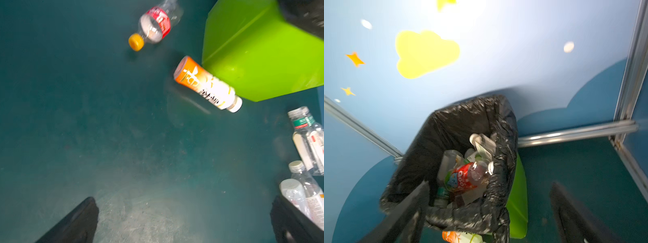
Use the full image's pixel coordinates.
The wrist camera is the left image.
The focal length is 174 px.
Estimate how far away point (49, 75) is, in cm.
30.8
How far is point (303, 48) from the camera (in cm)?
30.7
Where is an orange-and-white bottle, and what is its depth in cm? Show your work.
Pixel: (207, 84)
Edges: (202, 96), (215, 77)
Apparent size = sqrt((215 - 202)^2 + (96 - 77)^2) = 23 px
True size ≈ 5.2 cm
Distance = focal length * true size / apparent size = 174 * 5.2 / 23 = 39.3 cm
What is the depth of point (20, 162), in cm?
26.7
